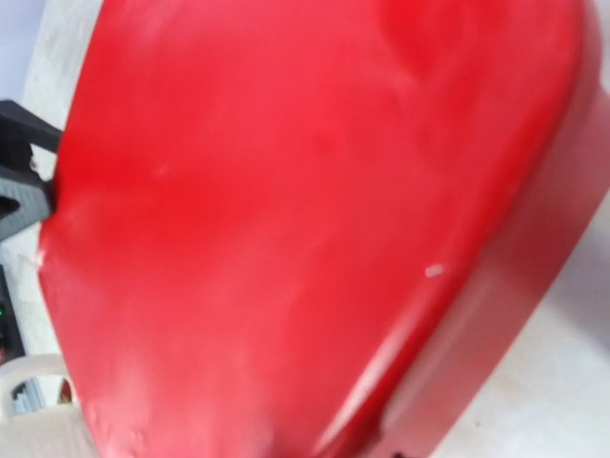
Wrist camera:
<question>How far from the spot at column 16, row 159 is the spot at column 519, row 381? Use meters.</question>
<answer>0.265 m</answer>
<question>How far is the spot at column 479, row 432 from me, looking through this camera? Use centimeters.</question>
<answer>13.3 cm</answer>
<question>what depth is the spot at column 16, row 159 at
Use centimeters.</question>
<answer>24.8 cm</answer>
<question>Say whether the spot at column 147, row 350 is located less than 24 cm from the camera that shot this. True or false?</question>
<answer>True</answer>
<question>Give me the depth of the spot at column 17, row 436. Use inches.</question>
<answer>10.2 in</answer>
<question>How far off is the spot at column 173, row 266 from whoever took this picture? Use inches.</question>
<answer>4.9 in</answer>
